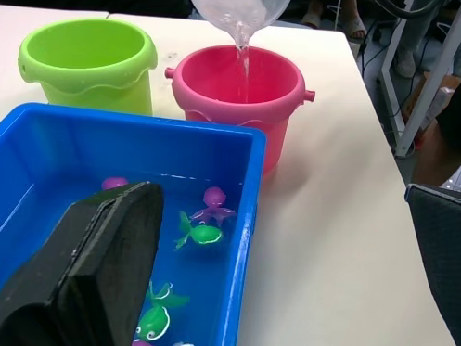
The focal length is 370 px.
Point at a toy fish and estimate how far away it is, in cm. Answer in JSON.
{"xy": [203, 234], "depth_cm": 27.5}
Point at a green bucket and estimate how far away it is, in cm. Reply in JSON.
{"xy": [92, 79], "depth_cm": 29.2}
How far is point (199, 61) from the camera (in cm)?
32.7
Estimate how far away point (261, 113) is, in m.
0.283
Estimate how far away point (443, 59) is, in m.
1.221
